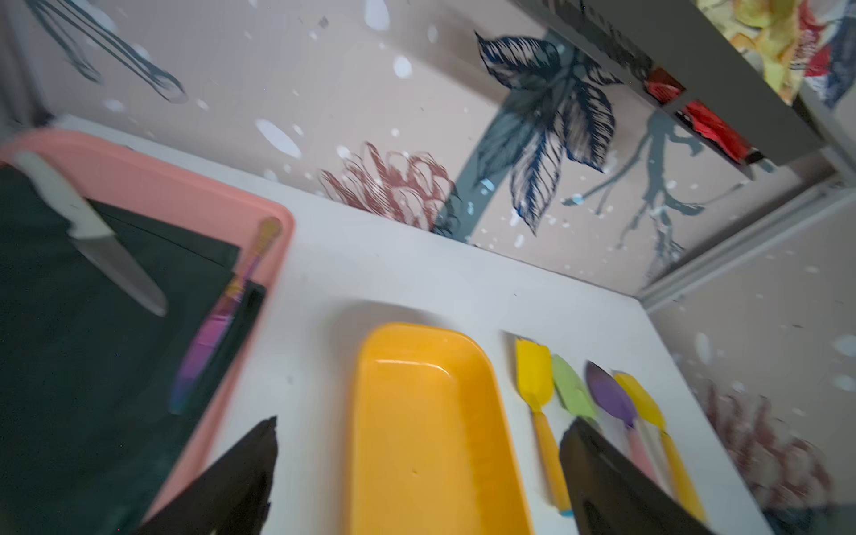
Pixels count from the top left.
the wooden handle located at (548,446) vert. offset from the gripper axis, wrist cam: Down: 0.273 m.
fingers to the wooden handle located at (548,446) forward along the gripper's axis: 0.173 m.
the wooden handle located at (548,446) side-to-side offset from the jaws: Right: 0.156 m.
